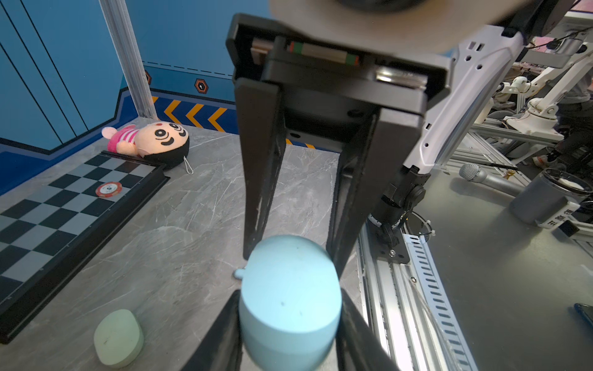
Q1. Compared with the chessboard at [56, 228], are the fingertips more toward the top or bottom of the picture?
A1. Bottom

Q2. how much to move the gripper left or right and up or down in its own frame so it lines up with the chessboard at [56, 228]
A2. Left 36.3 cm and down 12.1 cm

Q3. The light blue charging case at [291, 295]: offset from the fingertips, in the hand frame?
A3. Right 0.2 cm, up 1.9 cm and back 1.1 cm

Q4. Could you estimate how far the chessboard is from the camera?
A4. 32.6 cm

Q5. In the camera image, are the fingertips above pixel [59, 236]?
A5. No

